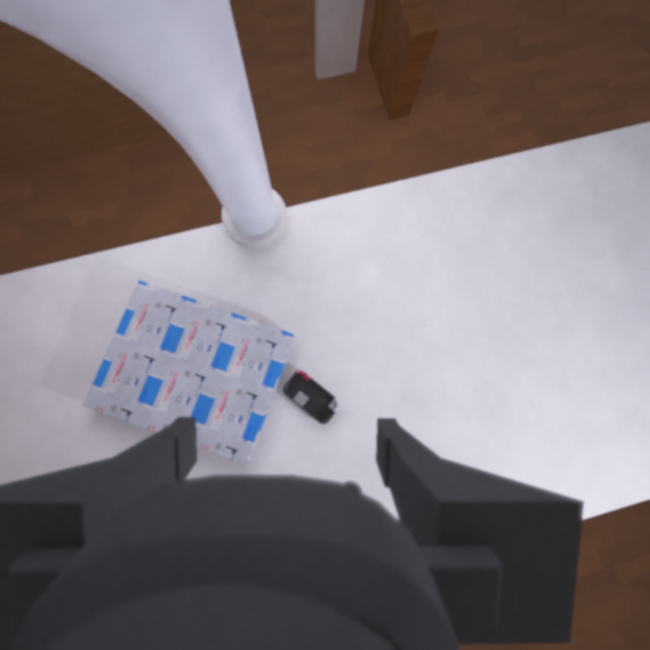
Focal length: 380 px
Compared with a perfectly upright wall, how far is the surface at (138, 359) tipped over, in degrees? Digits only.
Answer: 90
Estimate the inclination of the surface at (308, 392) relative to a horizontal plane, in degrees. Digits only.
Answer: 0
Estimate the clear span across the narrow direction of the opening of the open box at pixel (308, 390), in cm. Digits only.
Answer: 3.2
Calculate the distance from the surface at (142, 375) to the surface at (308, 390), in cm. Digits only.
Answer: 21.0
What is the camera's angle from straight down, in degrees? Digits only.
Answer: 9
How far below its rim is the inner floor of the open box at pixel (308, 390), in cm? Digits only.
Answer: 1.1
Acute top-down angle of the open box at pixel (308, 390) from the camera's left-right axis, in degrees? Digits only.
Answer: 38
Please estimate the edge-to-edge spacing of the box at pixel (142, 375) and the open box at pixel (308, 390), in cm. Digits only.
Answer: 0.8
